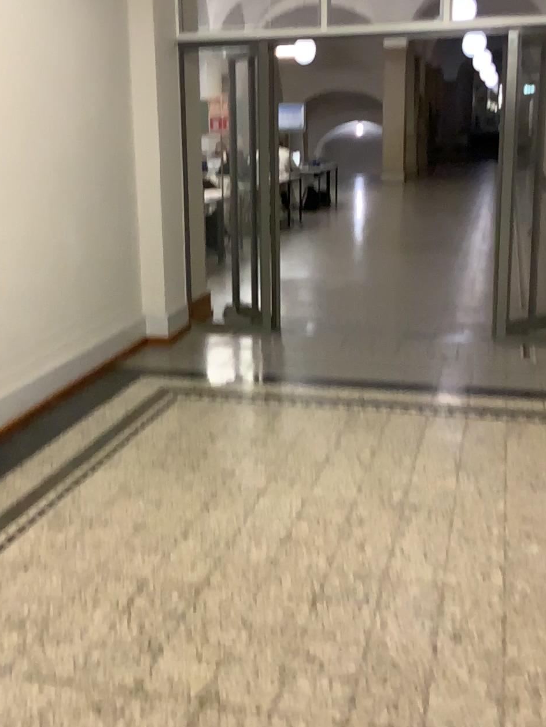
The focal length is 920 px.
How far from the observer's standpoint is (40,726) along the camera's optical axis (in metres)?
2.45

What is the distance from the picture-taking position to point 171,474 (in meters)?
4.04

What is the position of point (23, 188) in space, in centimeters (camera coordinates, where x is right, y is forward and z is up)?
(-134, 487, 94)

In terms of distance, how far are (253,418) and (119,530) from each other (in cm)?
133

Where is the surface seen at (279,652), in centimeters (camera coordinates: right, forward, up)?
(2, 276, -84)

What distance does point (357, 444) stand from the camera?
14.3 feet

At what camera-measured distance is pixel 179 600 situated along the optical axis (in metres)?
3.05

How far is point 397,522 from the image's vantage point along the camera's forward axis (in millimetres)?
3571

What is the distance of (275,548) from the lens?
11.1ft

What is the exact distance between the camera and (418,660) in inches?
106

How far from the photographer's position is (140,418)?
475cm

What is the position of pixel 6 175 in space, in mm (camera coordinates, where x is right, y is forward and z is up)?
(-1381, 4696, 974)

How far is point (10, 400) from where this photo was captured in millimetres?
4793
